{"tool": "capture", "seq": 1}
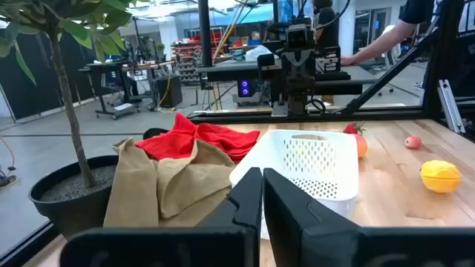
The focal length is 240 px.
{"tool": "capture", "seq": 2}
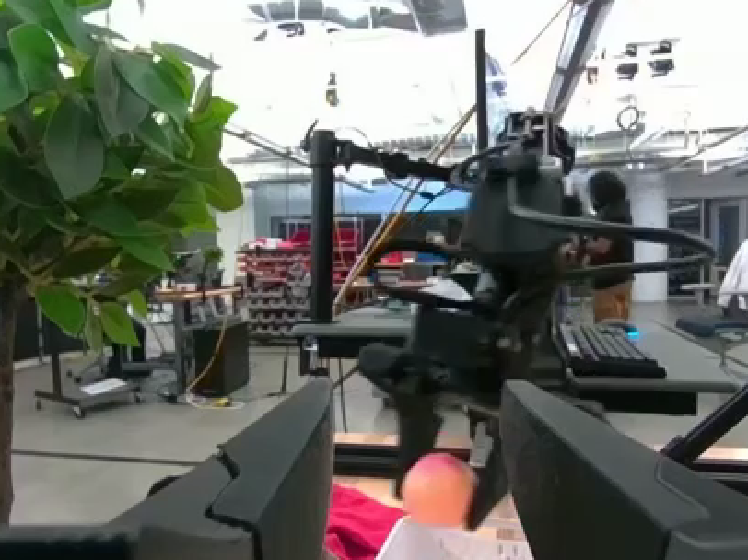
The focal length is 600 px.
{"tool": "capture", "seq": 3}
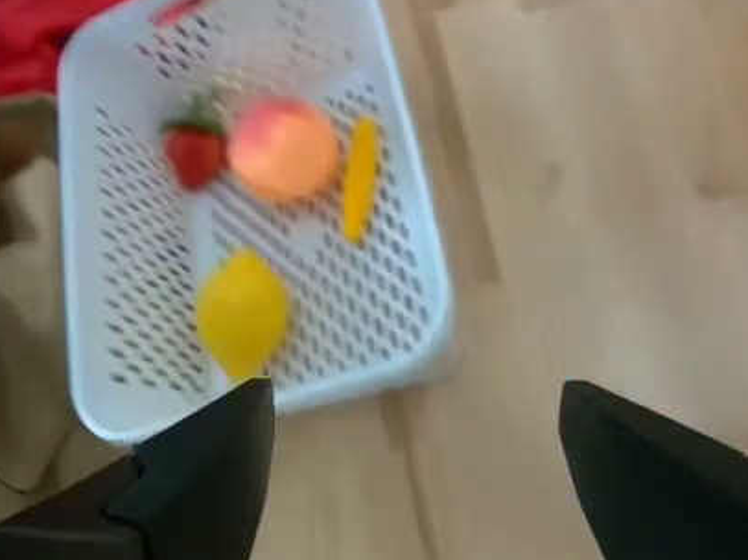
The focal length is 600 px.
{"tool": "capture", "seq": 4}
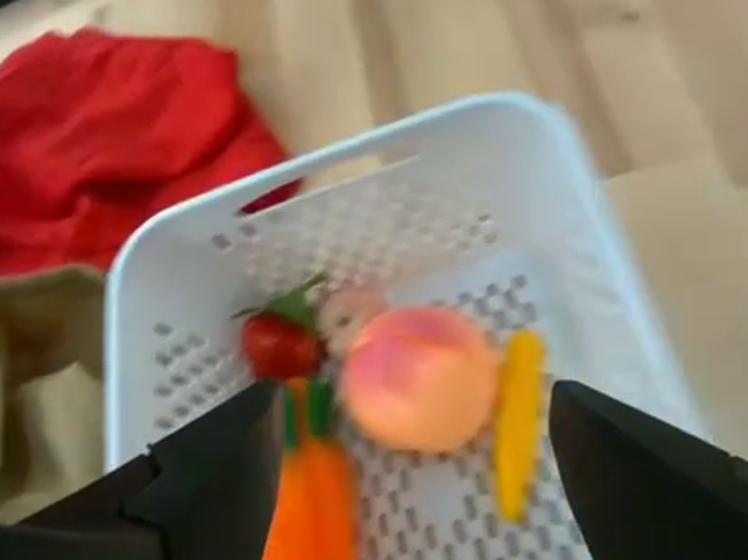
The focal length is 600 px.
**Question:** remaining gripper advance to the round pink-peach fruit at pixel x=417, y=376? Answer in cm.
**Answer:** 7.7 centimetres.

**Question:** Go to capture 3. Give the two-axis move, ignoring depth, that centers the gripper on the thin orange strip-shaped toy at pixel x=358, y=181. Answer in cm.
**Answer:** Left by 1.4 centimetres; up by 1.0 centimetres.

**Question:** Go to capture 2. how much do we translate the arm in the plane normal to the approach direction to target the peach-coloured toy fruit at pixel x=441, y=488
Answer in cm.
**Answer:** Right by 3.8 centimetres; down by 18.6 centimetres.

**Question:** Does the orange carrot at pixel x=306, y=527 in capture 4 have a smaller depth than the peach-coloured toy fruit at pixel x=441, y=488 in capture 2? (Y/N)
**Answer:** Y.

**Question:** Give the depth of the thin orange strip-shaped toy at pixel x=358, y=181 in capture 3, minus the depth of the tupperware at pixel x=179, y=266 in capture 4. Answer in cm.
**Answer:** 9.0 centimetres.

